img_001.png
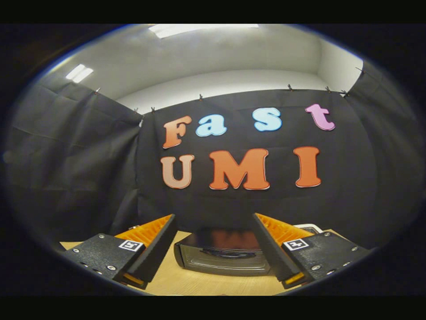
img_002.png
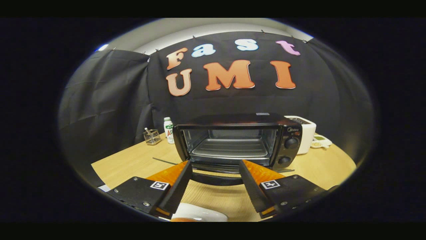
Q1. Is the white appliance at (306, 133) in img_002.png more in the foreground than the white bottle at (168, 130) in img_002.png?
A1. yes

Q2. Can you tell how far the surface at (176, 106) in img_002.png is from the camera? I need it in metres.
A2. ~1.019 meters

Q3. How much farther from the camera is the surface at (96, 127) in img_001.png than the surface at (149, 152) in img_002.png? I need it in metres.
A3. 0.316 meters

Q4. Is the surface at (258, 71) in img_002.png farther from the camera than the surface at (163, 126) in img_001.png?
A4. no

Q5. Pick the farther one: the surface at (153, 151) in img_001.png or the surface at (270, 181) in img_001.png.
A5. the surface at (153, 151) in img_001.png

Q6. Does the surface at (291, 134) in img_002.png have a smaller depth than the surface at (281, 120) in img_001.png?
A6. yes

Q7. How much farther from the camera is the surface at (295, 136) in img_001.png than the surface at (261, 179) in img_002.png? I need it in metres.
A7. 0.747 meters

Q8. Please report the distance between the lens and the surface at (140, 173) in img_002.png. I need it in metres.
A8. ~0.308 meters

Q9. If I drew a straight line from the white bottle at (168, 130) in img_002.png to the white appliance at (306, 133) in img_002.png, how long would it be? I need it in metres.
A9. ~0.697 meters

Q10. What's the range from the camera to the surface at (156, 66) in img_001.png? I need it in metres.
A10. ~2.057 meters

